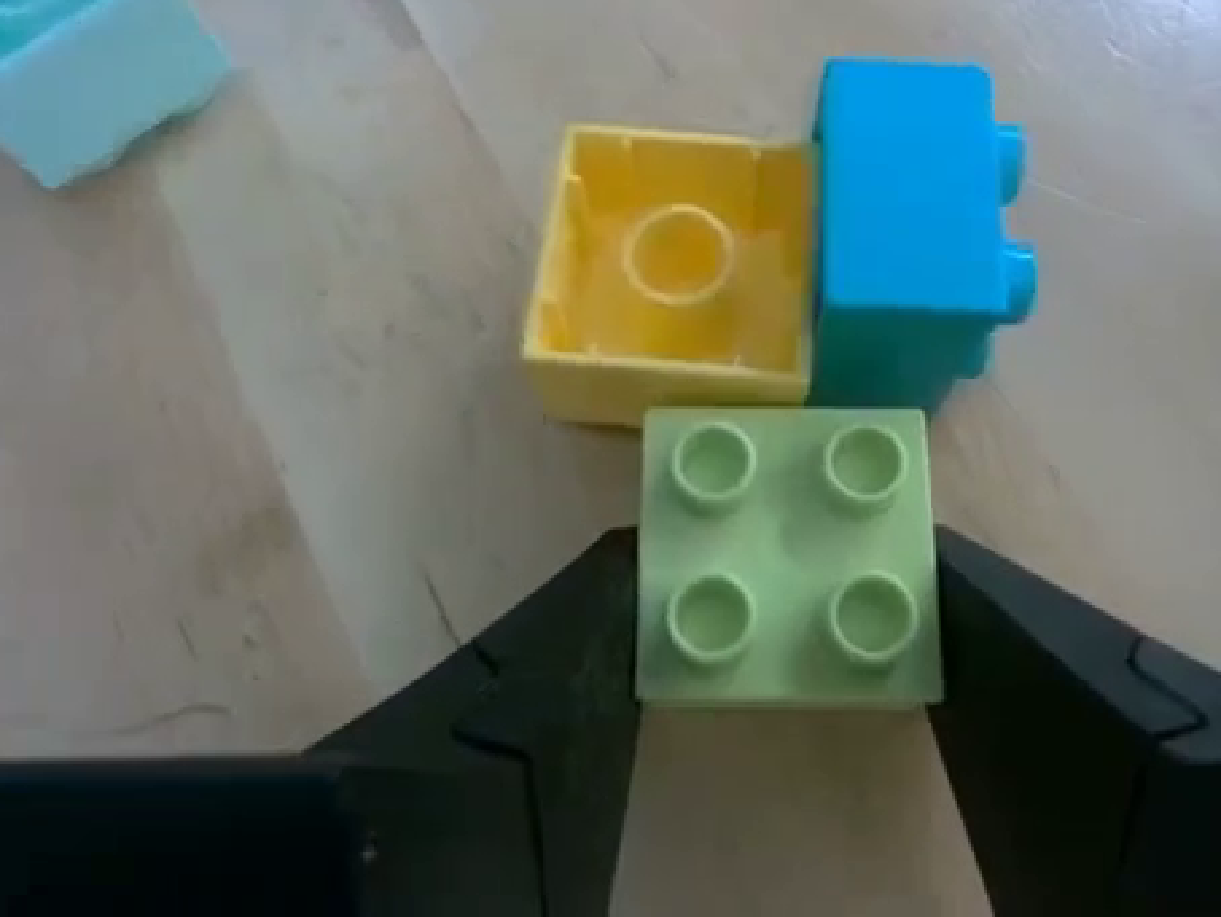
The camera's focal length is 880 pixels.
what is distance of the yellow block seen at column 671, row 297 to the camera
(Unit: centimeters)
It's about 10.0 cm away.

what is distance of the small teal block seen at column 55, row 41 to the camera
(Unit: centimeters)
It's about 11.2 cm away.

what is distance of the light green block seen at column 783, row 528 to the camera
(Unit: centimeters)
It's about 9.4 cm away.

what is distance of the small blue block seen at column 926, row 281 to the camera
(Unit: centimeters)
It's about 9.1 cm away.

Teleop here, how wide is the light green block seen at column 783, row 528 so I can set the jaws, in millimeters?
Somewhere near 31 mm.

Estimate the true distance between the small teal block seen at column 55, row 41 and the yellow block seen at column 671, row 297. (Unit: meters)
About 0.088 m, straight-line.

